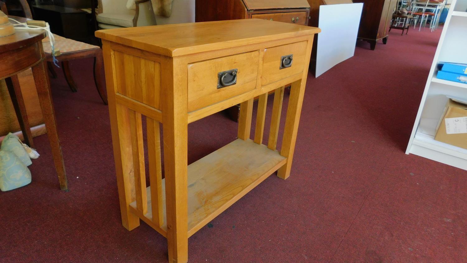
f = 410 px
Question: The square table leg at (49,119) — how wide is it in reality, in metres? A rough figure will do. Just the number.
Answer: 0.05

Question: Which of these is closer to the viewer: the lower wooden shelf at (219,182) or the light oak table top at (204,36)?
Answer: light oak table top

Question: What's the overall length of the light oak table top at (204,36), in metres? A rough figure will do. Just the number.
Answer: 0.83

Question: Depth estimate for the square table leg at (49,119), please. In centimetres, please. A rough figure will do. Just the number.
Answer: 186

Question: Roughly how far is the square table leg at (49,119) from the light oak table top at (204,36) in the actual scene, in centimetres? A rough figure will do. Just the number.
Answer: 87

